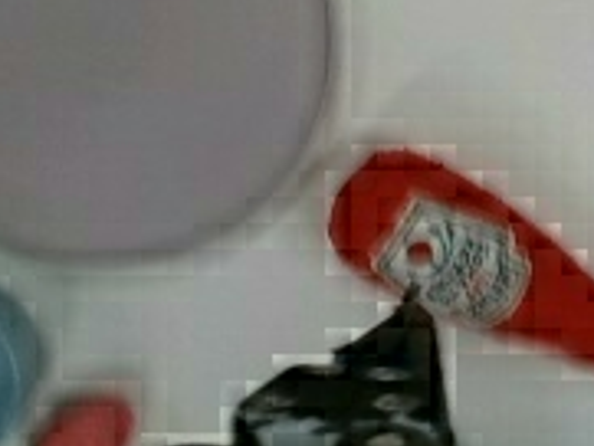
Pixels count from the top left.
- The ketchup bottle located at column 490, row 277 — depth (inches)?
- It's about 20 inches away.
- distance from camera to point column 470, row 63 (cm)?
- Somewhere near 55 centimetres.
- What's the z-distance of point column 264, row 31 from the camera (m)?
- Maybe 0.56 metres.
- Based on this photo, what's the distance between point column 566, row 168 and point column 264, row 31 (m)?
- Straight line: 0.18 metres.
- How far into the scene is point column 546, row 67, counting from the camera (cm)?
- It's 55 centimetres away.
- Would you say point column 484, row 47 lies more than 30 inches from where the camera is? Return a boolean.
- false
